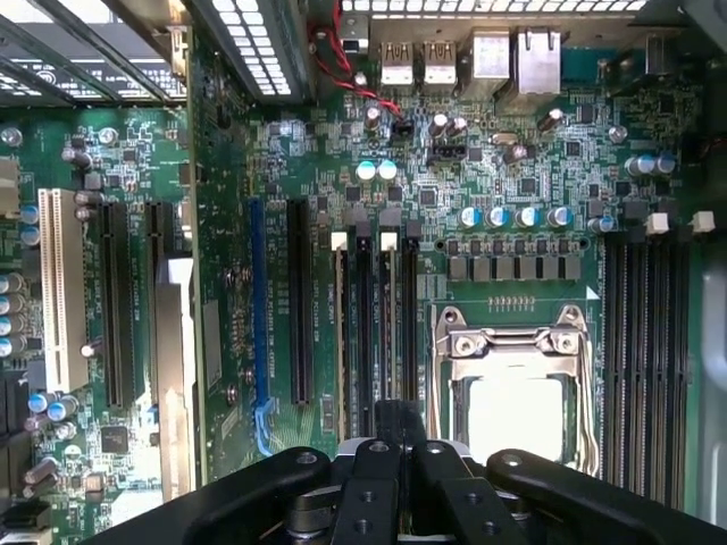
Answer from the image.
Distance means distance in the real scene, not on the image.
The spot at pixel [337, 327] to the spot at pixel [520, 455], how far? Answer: 4.0 inches
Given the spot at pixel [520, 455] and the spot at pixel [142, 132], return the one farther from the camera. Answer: the spot at pixel [142, 132]
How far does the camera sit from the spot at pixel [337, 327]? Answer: 7.7 inches
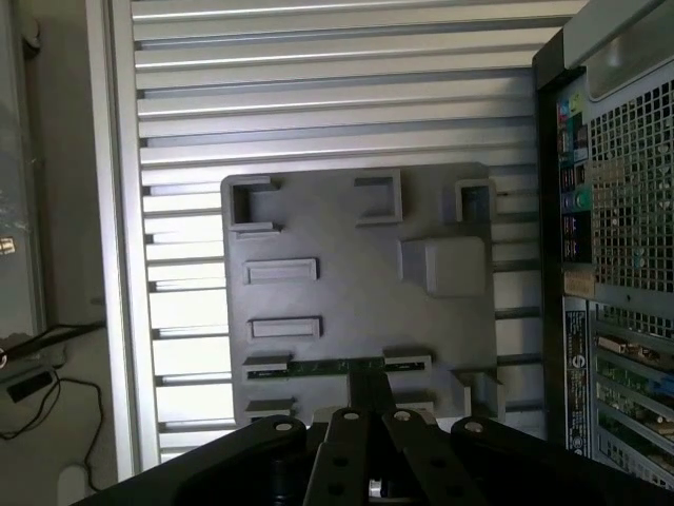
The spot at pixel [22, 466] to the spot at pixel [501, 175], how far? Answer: 62.7 inches
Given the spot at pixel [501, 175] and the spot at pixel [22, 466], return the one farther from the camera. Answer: the spot at pixel [22, 466]
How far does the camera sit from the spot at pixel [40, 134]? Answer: 46.9 inches
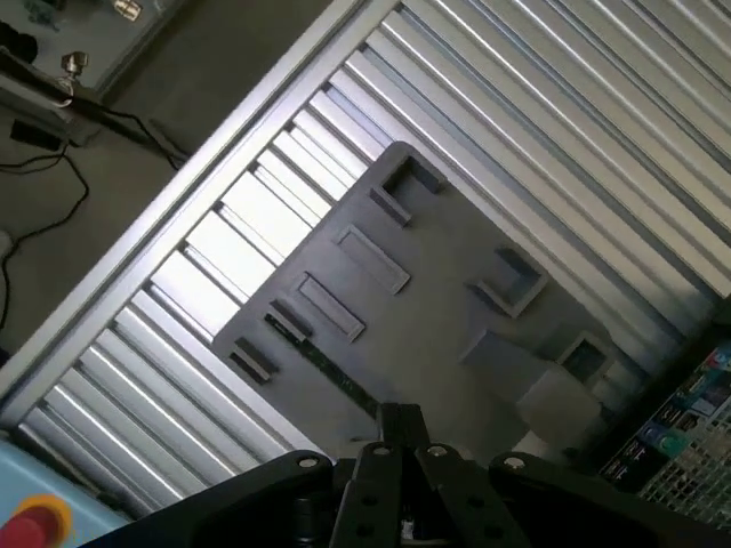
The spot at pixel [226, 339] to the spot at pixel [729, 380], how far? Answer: 13.4 inches
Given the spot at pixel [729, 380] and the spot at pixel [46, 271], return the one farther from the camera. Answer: the spot at pixel [46, 271]
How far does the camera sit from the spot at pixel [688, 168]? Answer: 13.2 inches
